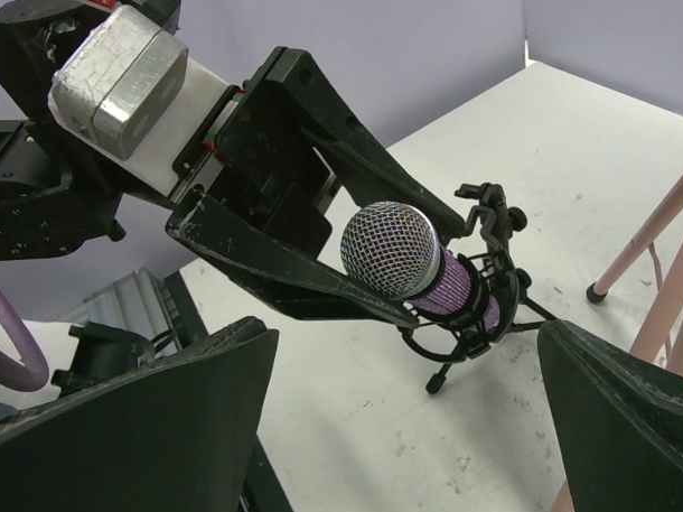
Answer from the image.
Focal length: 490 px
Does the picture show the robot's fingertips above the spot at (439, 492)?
yes

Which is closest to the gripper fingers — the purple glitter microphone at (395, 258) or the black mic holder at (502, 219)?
the purple glitter microphone

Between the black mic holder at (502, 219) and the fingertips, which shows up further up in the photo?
the black mic holder at (502, 219)

